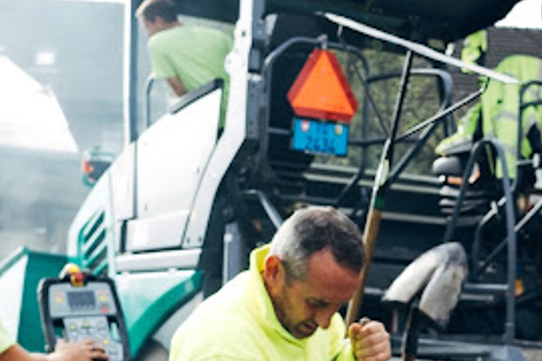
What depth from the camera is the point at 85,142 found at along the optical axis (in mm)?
13845

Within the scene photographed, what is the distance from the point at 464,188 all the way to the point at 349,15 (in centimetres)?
164

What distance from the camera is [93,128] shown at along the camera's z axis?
16159mm

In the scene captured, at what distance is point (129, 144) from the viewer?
580cm

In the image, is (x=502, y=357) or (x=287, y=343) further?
(x=502, y=357)

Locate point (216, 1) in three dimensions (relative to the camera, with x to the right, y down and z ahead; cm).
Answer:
(-29, -96, 606)

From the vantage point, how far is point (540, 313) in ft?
17.4

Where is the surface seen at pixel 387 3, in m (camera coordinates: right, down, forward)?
(0.65, -0.99, 6.19)

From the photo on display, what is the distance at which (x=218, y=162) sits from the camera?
4.54 metres

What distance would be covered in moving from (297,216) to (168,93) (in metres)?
3.47

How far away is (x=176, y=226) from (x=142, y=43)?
1.62 meters

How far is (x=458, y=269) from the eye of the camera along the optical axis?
9.78 feet

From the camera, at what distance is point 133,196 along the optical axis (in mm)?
5530

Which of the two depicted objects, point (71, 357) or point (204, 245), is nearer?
point (71, 357)

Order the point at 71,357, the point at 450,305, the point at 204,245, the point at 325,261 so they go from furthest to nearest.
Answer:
1. the point at 204,245
2. the point at 71,357
3. the point at 450,305
4. the point at 325,261

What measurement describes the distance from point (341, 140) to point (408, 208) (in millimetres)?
1321

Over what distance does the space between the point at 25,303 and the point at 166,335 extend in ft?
4.94

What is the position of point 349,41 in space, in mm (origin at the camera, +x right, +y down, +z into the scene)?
(453, -797, 6363)

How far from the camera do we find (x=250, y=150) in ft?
14.4

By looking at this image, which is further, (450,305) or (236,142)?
(236,142)

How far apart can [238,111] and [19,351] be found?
49.4 inches

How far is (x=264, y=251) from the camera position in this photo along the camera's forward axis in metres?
2.72

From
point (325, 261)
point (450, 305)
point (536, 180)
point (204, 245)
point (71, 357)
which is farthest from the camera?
point (536, 180)
